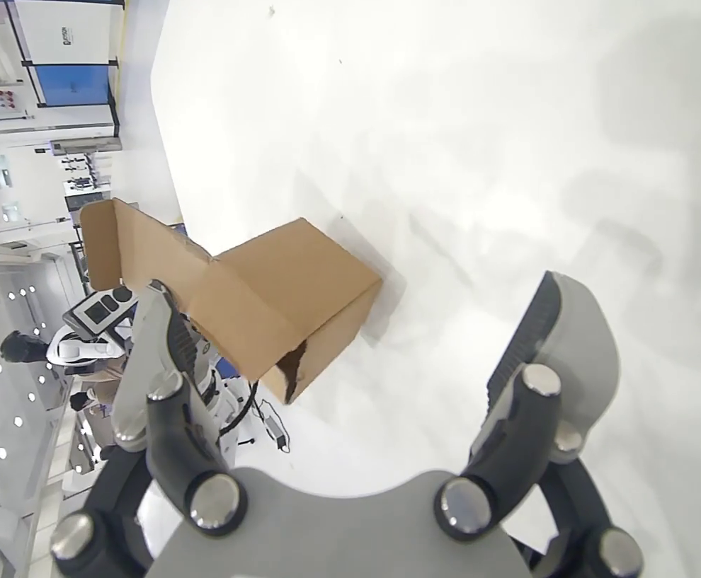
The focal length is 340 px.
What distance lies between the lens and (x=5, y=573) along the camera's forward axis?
3.539 m

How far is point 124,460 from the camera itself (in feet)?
0.250

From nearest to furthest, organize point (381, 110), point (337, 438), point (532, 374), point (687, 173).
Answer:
1. point (532, 374)
2. point (687, 173)
3. point (381, 110)
4. point (337, 438)

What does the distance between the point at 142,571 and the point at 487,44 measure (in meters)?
0.223

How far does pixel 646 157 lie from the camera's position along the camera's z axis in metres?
0.127

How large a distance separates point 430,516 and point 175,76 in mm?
653

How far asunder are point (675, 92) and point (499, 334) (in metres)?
0.130

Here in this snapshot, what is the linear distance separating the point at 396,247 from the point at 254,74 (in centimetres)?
23.8

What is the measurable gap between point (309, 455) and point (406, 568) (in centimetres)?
47.3

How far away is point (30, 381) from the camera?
4.936 m

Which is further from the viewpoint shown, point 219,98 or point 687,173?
point 219,98

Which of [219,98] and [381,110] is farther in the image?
[219,98]

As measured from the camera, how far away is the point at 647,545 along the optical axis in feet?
0.541

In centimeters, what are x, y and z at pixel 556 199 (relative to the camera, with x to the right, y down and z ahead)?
(9.5, -4.1, 15.5)

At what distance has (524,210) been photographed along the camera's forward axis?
6.60 inches

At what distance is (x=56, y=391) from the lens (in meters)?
5.085

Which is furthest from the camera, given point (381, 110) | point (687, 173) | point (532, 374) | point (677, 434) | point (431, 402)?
point (431, 402)

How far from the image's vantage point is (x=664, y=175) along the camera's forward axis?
0.124 metres

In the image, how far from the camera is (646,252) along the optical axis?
0.446ft

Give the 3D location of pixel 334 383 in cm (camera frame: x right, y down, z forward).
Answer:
(-1.2, 10.0, 36.3)

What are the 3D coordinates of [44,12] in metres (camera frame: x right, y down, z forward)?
(-3.379, -3.064, 3.178)

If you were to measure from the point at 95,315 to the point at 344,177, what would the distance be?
0.879ft

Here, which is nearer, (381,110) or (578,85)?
(578,85)
